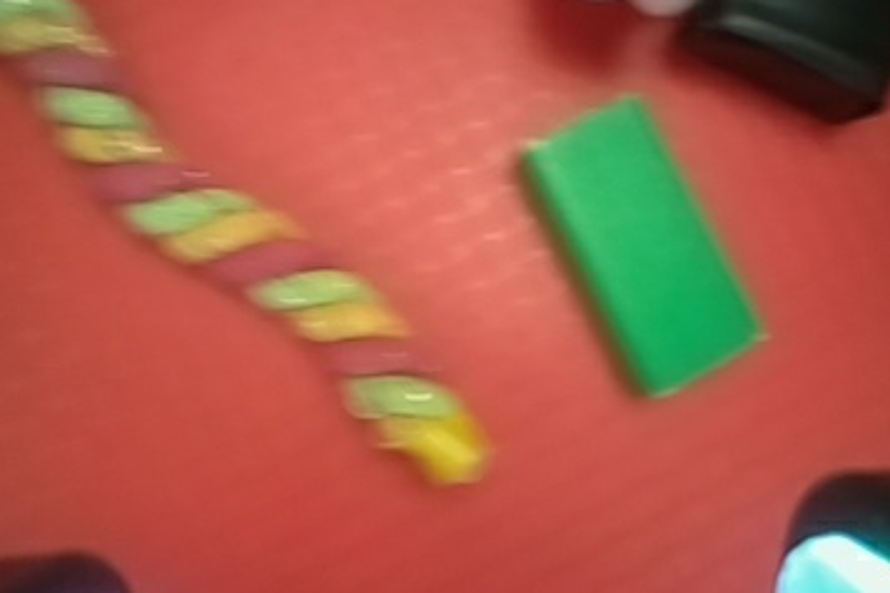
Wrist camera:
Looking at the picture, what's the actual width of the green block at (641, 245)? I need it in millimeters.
31 millimeters
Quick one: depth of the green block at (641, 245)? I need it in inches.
6.7 inches
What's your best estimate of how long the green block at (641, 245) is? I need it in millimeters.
60 millimeters
